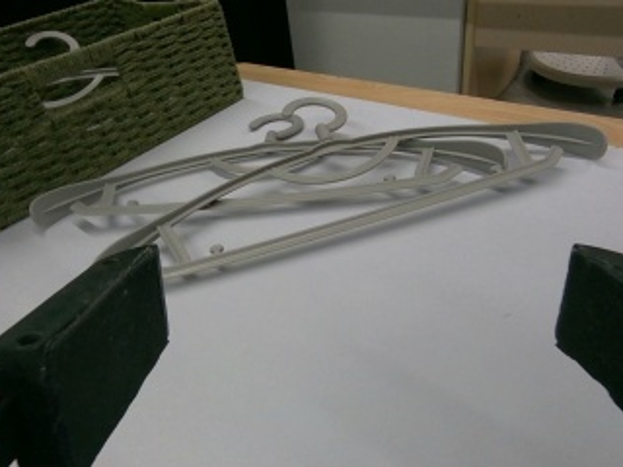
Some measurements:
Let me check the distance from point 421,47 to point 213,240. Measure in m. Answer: 1.372 metres
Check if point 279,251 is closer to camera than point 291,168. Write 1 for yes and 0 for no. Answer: 1
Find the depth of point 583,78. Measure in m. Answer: 1.553 metres
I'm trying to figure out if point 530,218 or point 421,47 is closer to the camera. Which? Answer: point 530,218
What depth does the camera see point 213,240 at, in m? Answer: 0.344 metres
